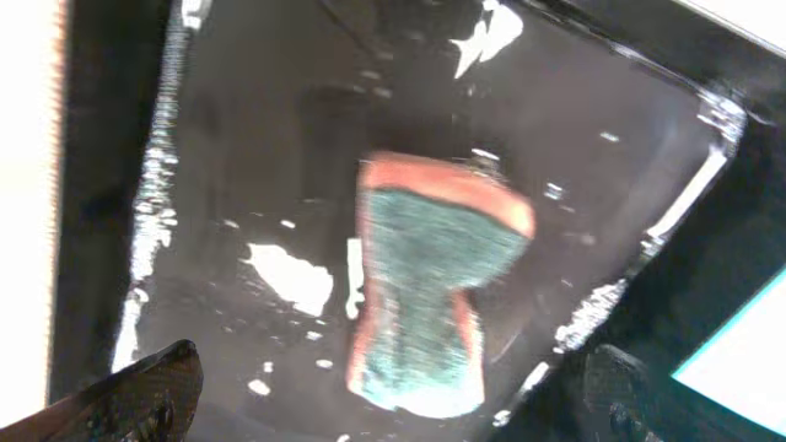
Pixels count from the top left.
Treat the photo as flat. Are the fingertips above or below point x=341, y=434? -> above
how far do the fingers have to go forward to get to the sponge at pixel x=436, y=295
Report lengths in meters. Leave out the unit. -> 0.034
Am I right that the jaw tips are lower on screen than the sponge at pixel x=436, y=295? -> yes
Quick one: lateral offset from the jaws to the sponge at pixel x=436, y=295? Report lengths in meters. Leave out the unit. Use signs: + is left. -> -0.014
